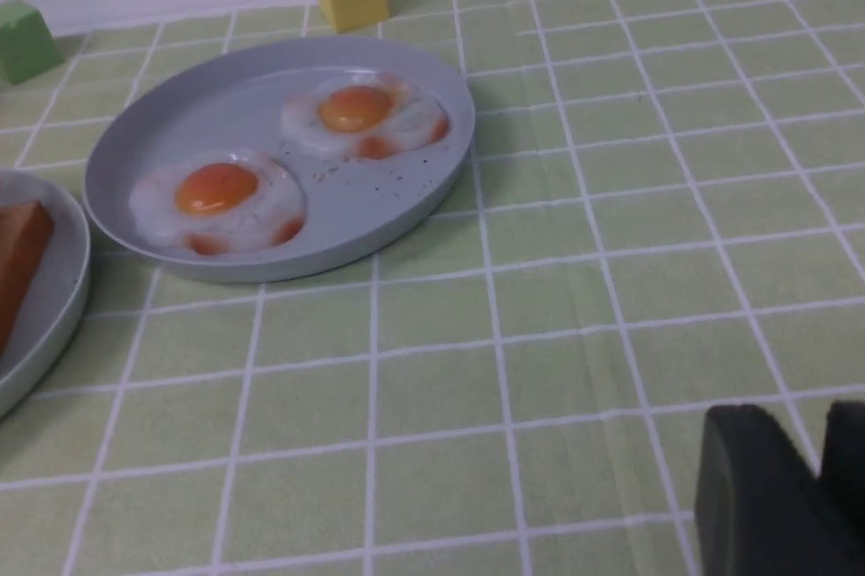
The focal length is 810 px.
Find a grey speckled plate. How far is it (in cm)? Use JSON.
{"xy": [213, 108], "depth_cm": 44.4}
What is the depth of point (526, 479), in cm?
26.4
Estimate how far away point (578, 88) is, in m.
0.432
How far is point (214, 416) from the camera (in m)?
0.296
